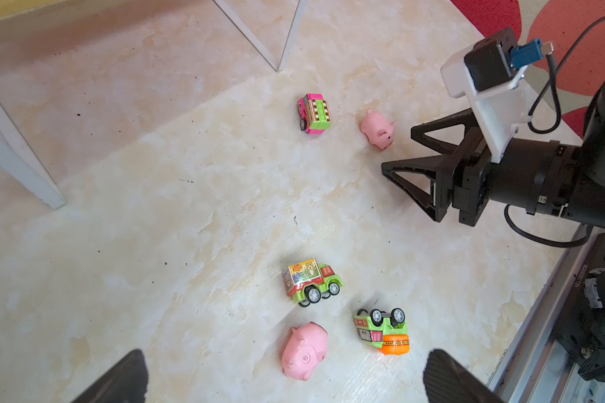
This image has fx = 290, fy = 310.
- the pink pig at 303,354 sideways correction: Right: 16 millimetres.
- gripper lateral delta to the car at 383,328: Right: 93 millimetres.
